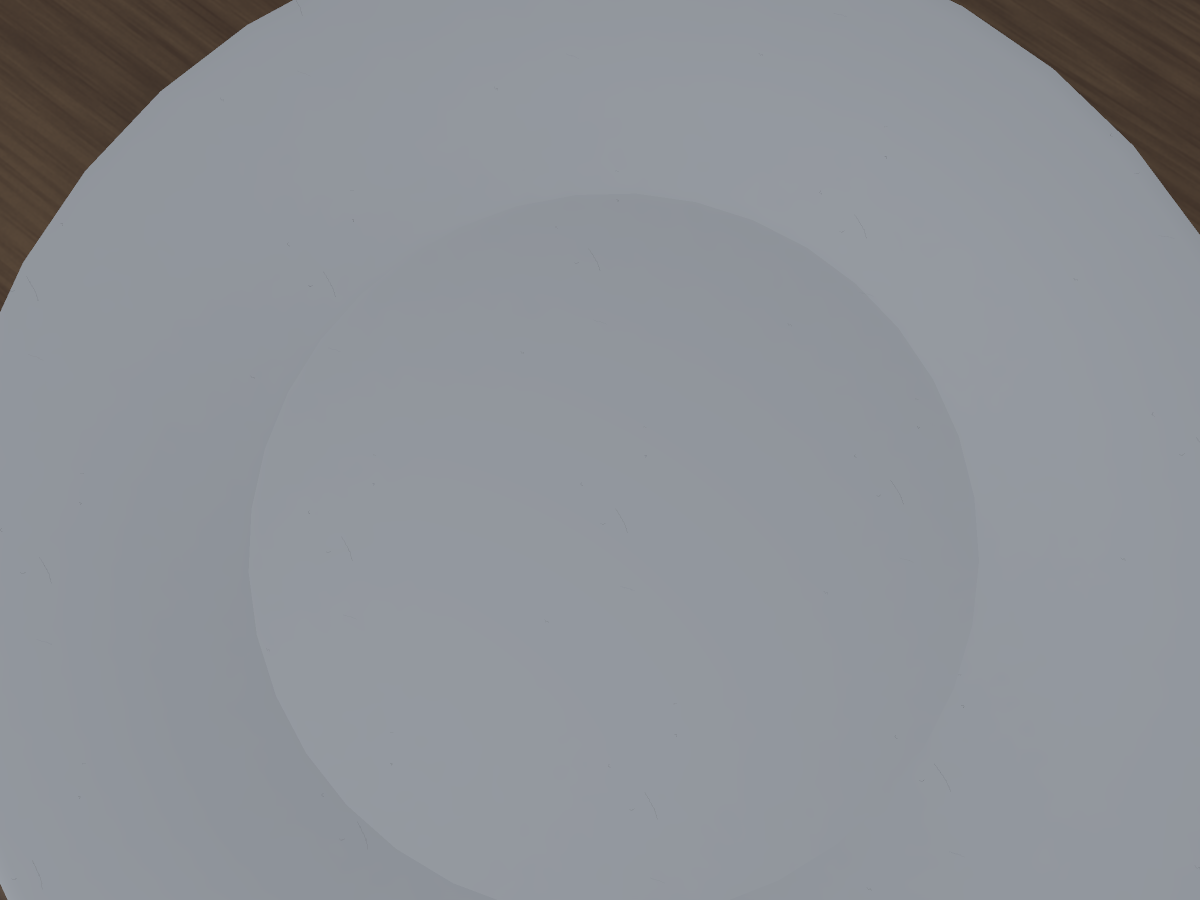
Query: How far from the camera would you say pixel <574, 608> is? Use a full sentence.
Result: The image puts pixel <574, 608> at a depth of 0.228 metres.
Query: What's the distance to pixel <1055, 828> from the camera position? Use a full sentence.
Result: Measured from the camera, pixel <1055, 828> is 0.210 metres away.
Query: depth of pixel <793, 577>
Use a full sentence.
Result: Pixel <793, 577> appears at a camera distance of 0.228 metres.
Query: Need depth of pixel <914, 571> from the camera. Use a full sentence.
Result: In camera coordinates, pixel <914, 571> has a depth of 0.227 metres.
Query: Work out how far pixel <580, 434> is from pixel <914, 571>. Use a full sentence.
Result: Pixel <580, 434> and pixel <914, 571> are 0.066 metres apart.
